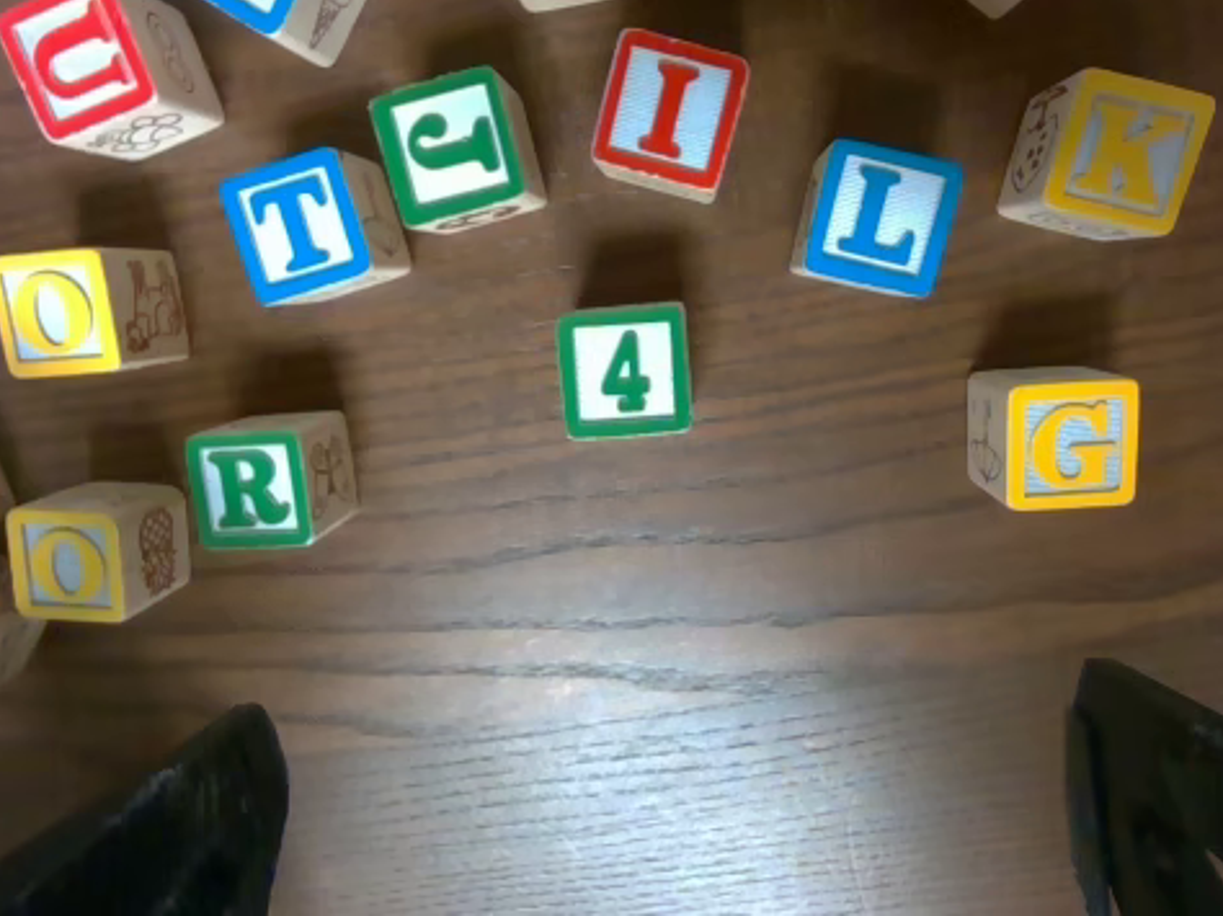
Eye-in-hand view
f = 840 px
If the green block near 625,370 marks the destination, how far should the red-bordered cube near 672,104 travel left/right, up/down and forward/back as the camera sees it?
left 0.011 metres, down 0.058 metres and forward 0.012 metres
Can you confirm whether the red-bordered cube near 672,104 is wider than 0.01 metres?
yes
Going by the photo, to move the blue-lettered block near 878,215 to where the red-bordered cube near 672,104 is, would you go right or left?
left
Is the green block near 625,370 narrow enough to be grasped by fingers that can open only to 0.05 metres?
yes
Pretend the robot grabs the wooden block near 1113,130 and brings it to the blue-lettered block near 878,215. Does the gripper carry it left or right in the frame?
left
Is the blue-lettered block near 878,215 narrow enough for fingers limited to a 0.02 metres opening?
no
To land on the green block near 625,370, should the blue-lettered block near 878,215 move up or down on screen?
down
